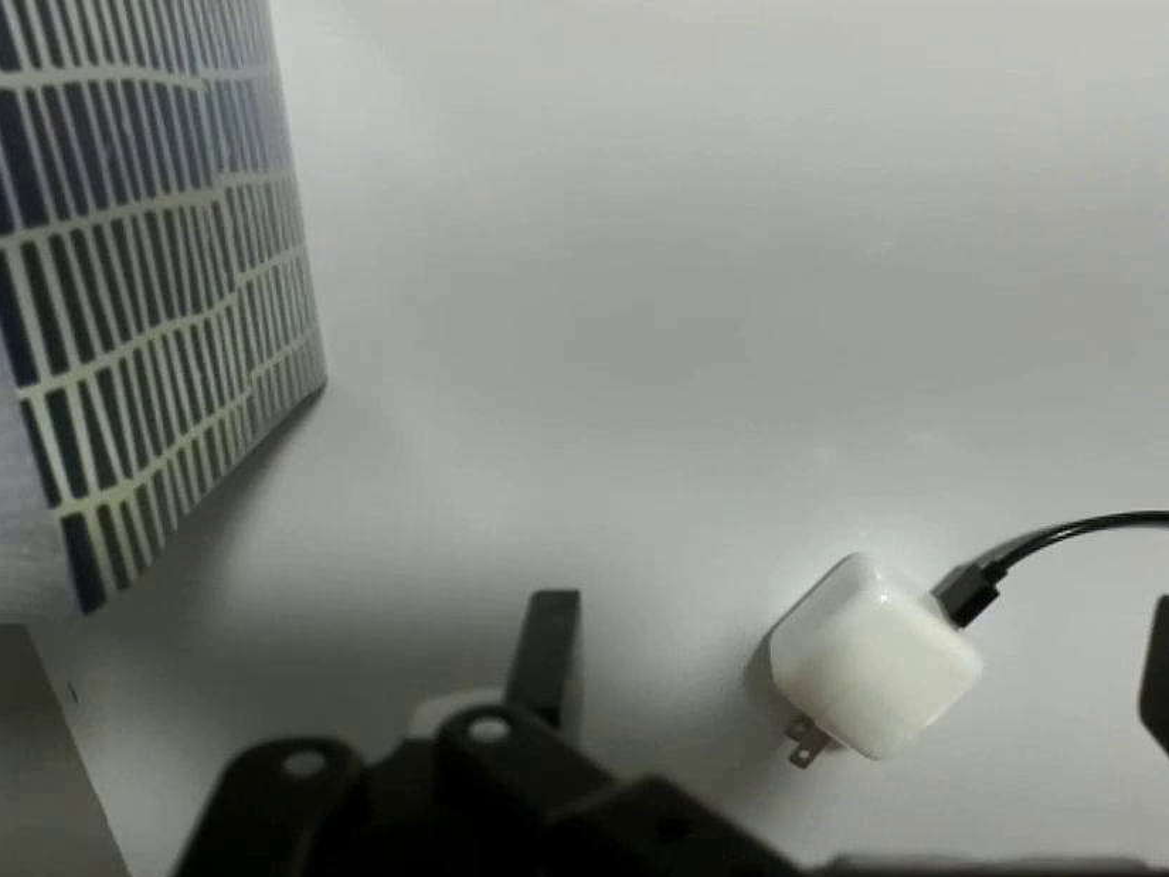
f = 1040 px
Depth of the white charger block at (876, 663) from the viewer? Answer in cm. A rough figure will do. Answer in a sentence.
The white charger block at (876, 663) sits 29 centimetres from the camera.
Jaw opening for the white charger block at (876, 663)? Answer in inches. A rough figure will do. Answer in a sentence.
The physical width of the white charger block at (876, 663) comes out to 2 inches.
